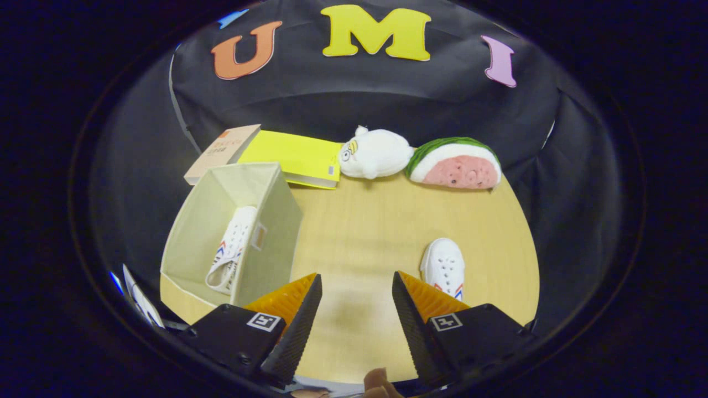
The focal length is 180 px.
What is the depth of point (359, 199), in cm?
43.8
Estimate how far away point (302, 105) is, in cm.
53.4
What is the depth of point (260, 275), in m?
0.21
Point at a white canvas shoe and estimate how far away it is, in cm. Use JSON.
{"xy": [443, 263], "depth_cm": 29.0}
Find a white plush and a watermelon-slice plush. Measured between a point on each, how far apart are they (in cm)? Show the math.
White plush: at (377, 152), depth ≈ 40.7 cm
Watermelon-slice plush: at (453, 162), depth ≈ 38.3 cm
Offset in the image plane ≈ 19.0 cm
Depth offset = 40.7 − 38.3 = 2.4 cm
Distance = √(offset in the image plane² + depth offset²) = √(19.0² + 2.4²) = 19.2 cm
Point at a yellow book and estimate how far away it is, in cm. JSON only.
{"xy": [306, 155], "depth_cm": 44.2}
